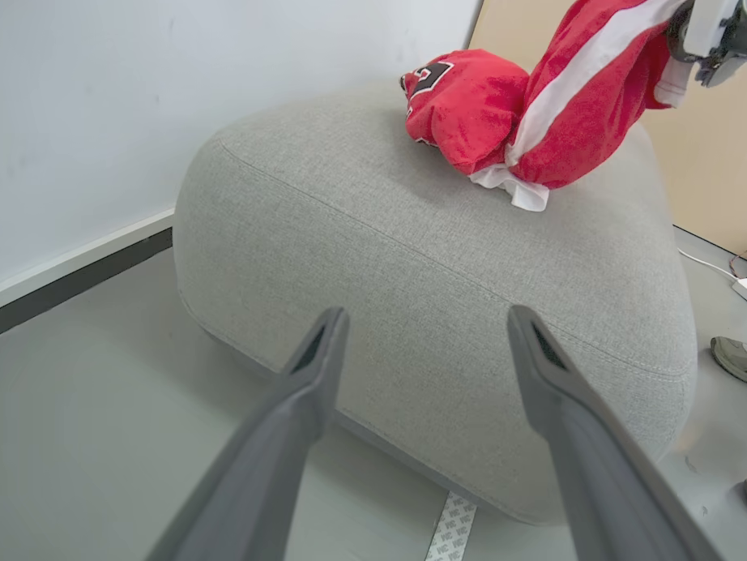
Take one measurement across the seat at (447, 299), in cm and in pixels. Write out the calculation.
Actual size ≈ 54.2 cm
Endpoints: (171, 250), (696, 344)
Size in the image = √((696 − 171)² + (344 − 250)²) = 533 px
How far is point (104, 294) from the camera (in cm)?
58.1
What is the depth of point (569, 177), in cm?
37.3
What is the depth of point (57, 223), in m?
0.49
